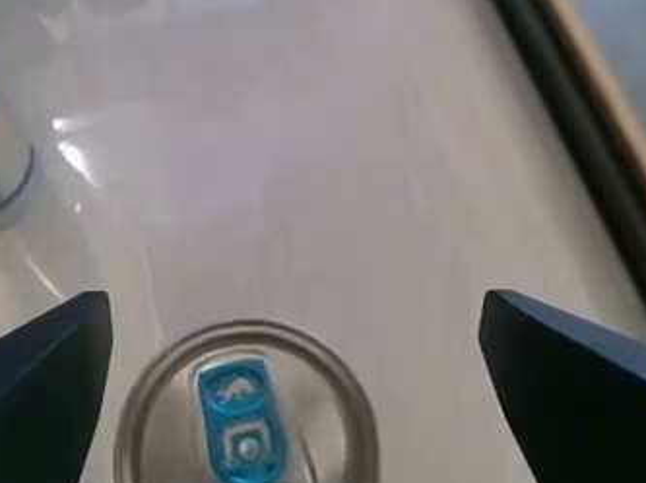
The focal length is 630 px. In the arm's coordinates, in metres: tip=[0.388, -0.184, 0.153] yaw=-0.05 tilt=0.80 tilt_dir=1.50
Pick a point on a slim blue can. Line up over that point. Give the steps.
Slim blue can: pixel (243, 437)
Where the gripper would land: (264, 419)
Error right in the image ≈ -0.009 m
Error up in the image ≈ -0.006 m
Image right, in the arm's axes = (cos(yaw), sin(yaw)) = (cos(-0.05), sin(-0.05)) = (0.999, -0.050)
Image up, in the arm's axes = (-sin(yaw), cos(yaw)) = (0.050, 0.999)
Move = error right × image right + error up × image up = -0.009 × (0.999, -0.050) + (-0.006) × (0.050, 0.999) = (-0.009, -0.006) m
New position = tip + move = (0.388, -0.184) + (-0.009, -0.006) = (0.379, -0.190) m
Distance to move = √((-0.009)² + (-0.006)²) = 0.011 m
Lined up before the move (within 0.02 m)? 0.011 < 0.02, so yes
